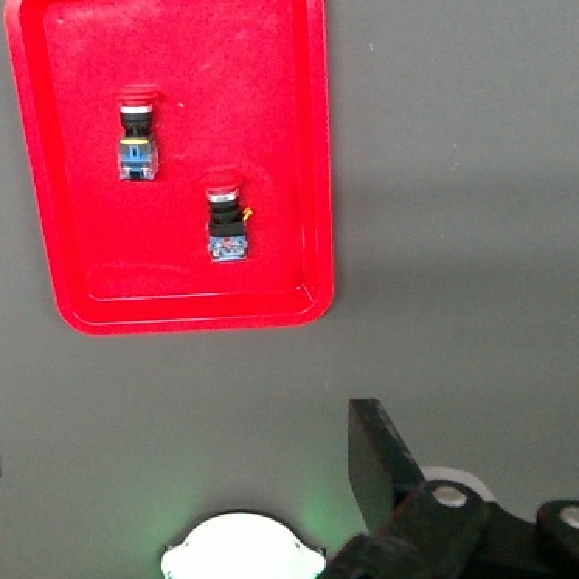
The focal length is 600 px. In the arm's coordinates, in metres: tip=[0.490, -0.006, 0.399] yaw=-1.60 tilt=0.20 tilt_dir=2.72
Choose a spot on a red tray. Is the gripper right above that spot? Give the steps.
Red tray: pixel (219, 31)
Where the gripper would land: (235, 160)
Offset right in the image ≈ -0.012 m
Offset up in the image ≈ 0.114 m
Image right, in the arm's axes = (cos(yaw), sin(yaw)) = (cos(-1.60), sin(-1.60)) = (-0.029, -1.000)
Image up, in the arm's axes = (-sin(yaw), cos(yaw)) = (1.000, -0.029)
Move = offset right × image right + offset up × image up = -0.012 × (-0.029, -1.000) + 0.114 × (1.000, -0.029) = (0.114, 0.009) m
Target = tip + move = (0.490, -0.006) + (0.114, 0.009) = (0.604, 0.003) m
Distance to move = √(0.114² + 0.009²) = 0.114 m
Lined up (within 0.02 m)? 0.114 ≥ 0.02, so no
